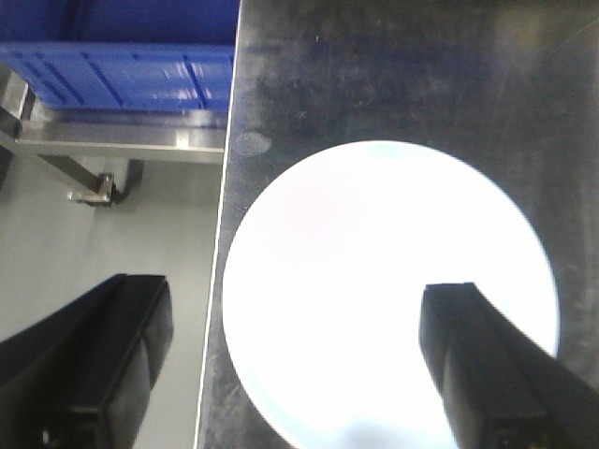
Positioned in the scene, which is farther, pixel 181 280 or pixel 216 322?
pixel 181 280

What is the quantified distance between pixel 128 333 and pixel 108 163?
4.008ft

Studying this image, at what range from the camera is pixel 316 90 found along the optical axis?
0.33 meters

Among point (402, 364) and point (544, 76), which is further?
point (544, 76)

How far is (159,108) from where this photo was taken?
790mm

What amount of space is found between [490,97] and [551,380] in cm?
27.9

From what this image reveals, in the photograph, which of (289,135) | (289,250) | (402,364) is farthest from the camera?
(289,135)

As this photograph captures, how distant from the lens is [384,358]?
26.8cm

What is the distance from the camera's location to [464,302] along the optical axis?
10.4cm

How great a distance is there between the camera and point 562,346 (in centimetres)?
27.1

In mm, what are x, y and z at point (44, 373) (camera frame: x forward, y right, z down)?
(77, -41, 28)

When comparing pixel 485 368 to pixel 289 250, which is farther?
pixel 289 250

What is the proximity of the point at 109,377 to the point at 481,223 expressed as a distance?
26.1cm

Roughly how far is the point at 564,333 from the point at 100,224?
1.11 m

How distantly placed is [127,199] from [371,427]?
3.472 feet

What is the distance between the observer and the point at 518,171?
0.995 feet

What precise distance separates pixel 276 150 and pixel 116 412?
0.24 m

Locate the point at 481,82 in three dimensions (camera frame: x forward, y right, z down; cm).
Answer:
(32.3, 13.2, -8.5)

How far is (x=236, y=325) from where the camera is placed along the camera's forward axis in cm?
27.1

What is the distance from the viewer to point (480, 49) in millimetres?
331

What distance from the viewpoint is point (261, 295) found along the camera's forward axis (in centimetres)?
28.3

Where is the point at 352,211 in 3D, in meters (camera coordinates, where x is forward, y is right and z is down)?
(0.297, 0.040, 0.004)

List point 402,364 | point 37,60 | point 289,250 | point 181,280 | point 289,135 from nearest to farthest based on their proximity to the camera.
point 402,364, point 289,250, point 289,135, point 37,60, point 181,280
